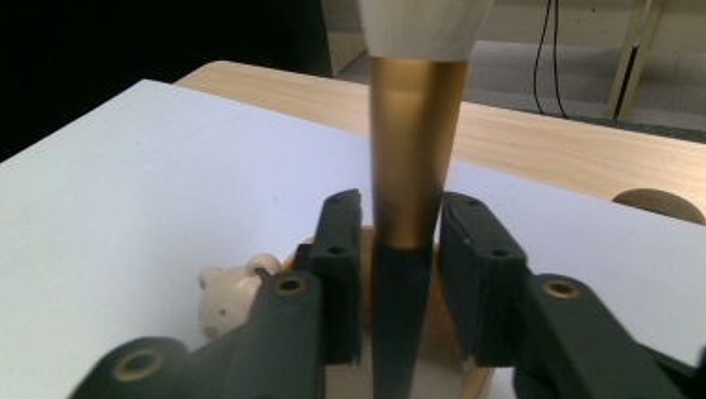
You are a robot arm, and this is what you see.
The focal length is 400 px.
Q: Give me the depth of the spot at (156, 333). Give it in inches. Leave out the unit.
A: 8.9
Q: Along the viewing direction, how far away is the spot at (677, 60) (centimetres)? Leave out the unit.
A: 137.3
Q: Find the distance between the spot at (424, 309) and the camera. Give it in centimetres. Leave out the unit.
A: 9.0
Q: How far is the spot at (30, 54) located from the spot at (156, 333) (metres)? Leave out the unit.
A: 1.029
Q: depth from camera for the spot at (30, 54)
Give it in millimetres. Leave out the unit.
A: 935
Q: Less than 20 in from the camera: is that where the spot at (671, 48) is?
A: no
